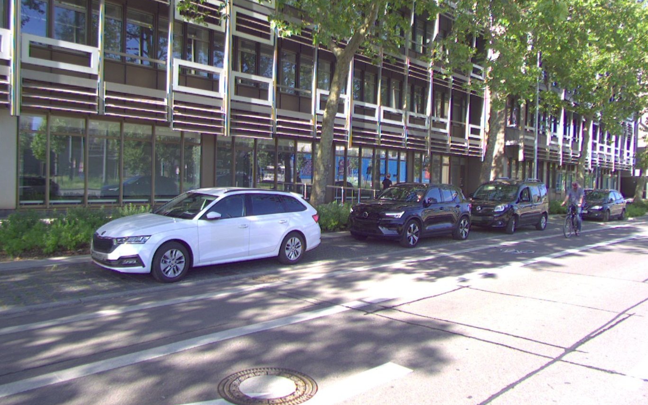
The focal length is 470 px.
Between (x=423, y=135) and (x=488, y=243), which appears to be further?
(x=423, y=135)

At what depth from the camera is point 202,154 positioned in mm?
18809

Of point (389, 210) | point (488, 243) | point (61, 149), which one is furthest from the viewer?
point (61, 149)

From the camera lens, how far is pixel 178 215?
308 inches

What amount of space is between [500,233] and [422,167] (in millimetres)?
15475

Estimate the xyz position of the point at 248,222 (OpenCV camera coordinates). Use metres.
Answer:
(-1.39, 0.36, 8.47)

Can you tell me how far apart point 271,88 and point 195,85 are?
10.8 feet

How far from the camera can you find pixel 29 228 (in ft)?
30.6

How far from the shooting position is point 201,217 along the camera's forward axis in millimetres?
7857

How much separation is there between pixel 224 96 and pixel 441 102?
18.9 metres

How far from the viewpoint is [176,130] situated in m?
18.6

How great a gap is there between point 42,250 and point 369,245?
293 inches

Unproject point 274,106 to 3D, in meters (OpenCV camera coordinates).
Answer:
(-2.15, -3.97, 19.89)

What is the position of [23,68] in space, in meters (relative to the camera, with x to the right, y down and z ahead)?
(-9.13, -3.93, 13.36)

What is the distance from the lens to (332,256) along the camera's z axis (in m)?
10.3

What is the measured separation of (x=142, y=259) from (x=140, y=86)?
10.2m

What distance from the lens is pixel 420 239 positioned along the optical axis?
41.8 ft

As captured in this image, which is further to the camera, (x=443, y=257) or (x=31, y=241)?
(x=443, y=257)

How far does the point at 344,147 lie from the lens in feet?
85.7

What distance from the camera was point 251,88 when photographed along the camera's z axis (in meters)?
20.3

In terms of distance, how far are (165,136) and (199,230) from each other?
13058 mm

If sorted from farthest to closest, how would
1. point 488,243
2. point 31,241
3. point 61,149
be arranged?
point 61,149 > point 488,243 > point 31,241

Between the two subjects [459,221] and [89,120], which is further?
[89,120]
